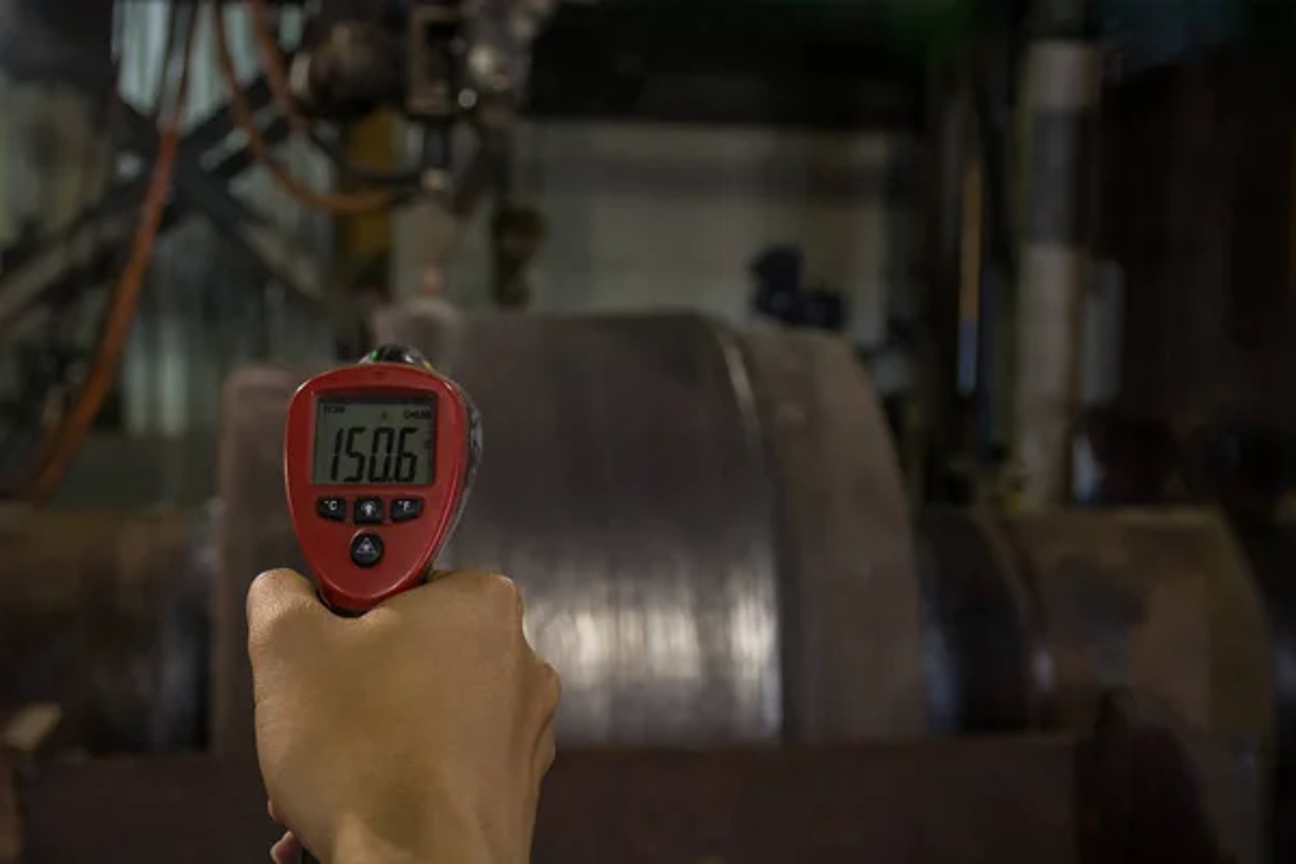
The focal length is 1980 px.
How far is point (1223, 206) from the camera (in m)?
4.380
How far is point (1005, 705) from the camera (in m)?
2.741
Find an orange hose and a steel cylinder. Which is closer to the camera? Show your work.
Orange hose: at (115, 316), depth ≈ 344.1 cm
Steel cylinder: at (649, 523), depth ≈ 252.2 cm
Comparison: 252.2 < 344.1
Closer: steel cylinder
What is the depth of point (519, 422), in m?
2.561
